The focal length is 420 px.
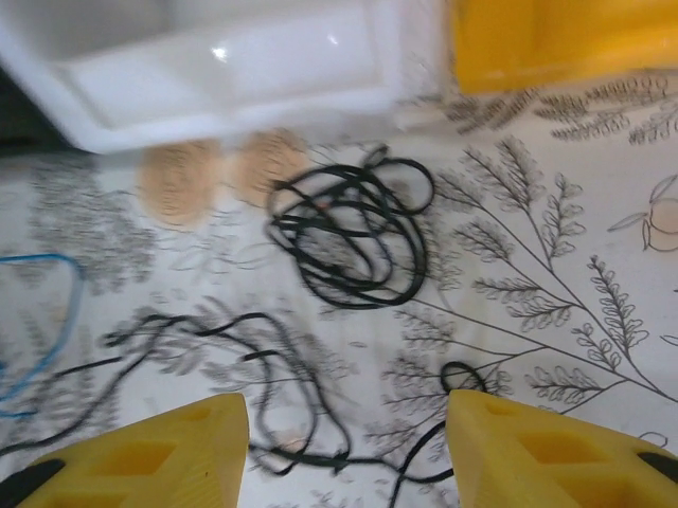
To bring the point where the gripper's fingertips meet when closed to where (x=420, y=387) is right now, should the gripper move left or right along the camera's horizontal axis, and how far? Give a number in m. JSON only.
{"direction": "right", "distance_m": 0.023}

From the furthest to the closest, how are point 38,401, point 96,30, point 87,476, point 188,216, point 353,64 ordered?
point 38,401
point 188,216
point 96,30
point 353,64
point 87,476

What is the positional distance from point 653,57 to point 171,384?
179mm

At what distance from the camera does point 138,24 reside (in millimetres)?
147

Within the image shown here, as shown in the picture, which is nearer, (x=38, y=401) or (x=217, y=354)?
(x=217, y=354)

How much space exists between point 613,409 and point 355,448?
0.076 m

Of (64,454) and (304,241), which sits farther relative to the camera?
(304,241)

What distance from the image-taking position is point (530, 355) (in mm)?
116

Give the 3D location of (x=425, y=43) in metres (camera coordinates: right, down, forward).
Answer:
(0.017, -0.044, 0.086)

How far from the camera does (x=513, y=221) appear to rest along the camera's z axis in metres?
0.118

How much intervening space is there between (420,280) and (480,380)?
34mm

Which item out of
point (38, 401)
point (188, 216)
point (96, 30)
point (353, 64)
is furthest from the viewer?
point (38, 401)

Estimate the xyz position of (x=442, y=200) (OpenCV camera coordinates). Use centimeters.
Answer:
(3.0, -1.6, 12.5)

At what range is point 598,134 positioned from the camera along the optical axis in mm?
110

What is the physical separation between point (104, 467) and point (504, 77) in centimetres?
10.3

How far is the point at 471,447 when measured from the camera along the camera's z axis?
0.256ft

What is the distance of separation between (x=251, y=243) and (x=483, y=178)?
0.082 m

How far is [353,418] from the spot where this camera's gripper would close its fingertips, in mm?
46

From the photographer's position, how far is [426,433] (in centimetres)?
12.7

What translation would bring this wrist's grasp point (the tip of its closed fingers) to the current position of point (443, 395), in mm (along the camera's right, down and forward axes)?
(29, 7, 32)

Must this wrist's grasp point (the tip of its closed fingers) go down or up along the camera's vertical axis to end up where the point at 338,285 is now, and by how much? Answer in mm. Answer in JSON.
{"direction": "up", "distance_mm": 25}

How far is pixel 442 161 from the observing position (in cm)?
12.5

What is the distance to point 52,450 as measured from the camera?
19.2 centimetres

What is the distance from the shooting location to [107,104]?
12.2 cm

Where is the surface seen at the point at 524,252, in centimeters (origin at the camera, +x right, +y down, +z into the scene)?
(5.2, 0.0, 11.6)

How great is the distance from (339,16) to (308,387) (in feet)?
0.365

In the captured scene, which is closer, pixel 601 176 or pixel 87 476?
pixel 87 476
